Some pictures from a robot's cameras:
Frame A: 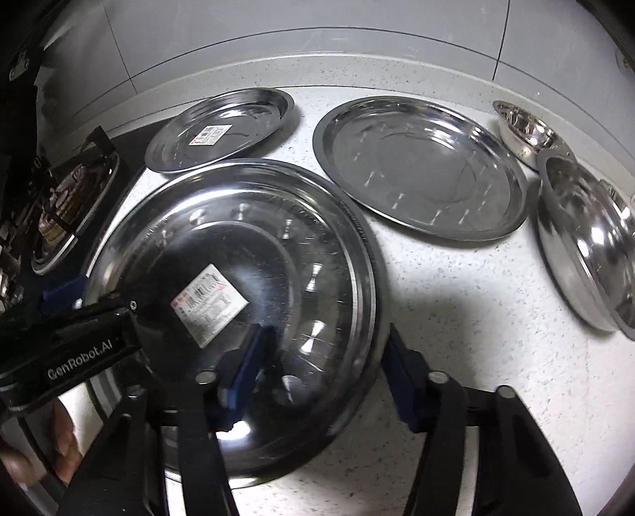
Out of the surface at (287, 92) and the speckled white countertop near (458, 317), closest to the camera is the speckled white countertop near (458, 317).
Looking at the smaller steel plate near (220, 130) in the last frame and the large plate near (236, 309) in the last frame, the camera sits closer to the large plate.
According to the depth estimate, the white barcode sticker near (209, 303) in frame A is 14.3 centimetres from the camera.
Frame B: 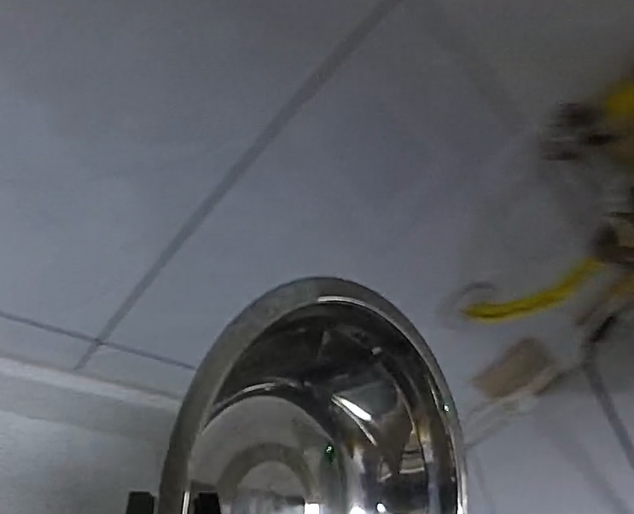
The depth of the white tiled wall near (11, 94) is 19.9 centimetres.
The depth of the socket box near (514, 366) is 55.7 centimetres.
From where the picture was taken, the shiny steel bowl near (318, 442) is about 18.9 centimetres away.
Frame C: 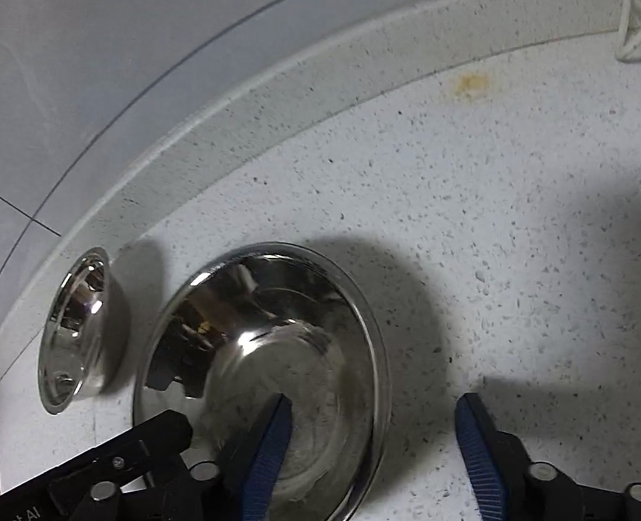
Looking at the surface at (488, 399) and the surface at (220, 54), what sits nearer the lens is the surface at (488, 399).
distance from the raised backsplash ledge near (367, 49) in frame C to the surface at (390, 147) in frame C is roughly 7.0 centimetres
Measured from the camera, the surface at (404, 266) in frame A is 15.2 centimetres away.
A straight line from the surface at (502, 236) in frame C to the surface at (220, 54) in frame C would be 19.4 centimetres long.
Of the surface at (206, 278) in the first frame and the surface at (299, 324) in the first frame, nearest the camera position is the surface at (299, 324) in the first frame.
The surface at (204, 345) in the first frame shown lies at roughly 12.9 centimetres from the camera.
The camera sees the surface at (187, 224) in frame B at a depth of 28.7 centimetres.
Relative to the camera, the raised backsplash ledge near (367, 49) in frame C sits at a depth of 19.8 centimetres.
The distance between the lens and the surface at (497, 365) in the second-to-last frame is 54.4 centimetres.
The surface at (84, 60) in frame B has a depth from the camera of 20.4 centimetres.
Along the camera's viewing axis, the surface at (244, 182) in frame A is 17.9 centimetres out.
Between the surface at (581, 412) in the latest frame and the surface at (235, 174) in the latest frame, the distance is 25.0 centimetres.
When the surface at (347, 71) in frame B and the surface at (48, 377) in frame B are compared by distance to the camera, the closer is the surface at (347, 71) in frame B.
